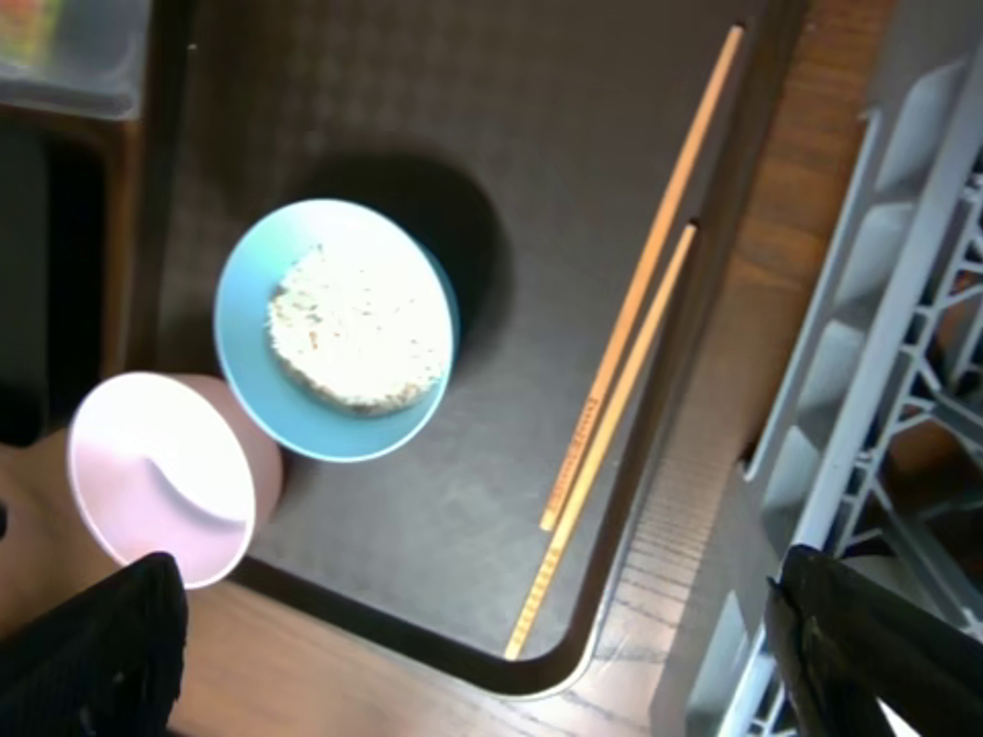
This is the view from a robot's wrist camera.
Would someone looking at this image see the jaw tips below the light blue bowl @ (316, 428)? Yes.
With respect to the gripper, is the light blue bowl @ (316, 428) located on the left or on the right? I'd say left.
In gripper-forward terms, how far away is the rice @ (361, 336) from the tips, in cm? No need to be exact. 24 cm from the fingertips.
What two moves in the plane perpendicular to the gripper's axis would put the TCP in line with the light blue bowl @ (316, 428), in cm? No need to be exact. Move 8 cm left and 10 cm down.
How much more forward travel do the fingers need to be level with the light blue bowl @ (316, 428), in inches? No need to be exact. 9 in.
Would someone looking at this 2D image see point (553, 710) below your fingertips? Yes.
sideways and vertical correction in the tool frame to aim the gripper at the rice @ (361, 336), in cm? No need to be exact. It's 5 cm left and 5 cm down in the gripper's frame.
